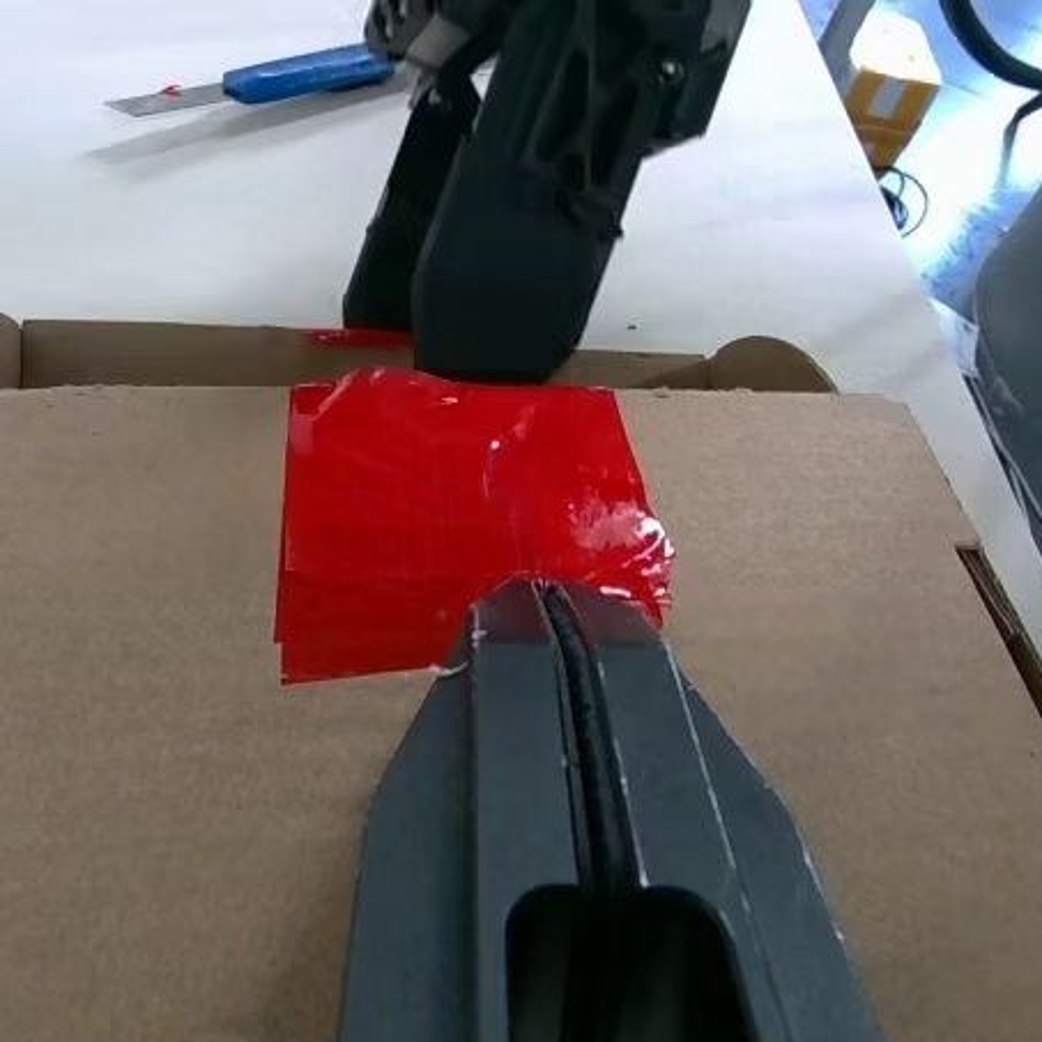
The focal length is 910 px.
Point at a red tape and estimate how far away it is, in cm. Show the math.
Position in the image: (435, 493)
Opposite edges: (284, 530), (642, 490)
Size in the image = √((642 - 284)² + (530 - 490)²) = 360 px
Physical size ≈ 4.7 cm
Depth = focal length · physical size / size in the image = 910 · 4.7 / 360 = 11.9 cm
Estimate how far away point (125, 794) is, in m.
0.090
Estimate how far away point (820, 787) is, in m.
0.099
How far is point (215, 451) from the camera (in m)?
0.116
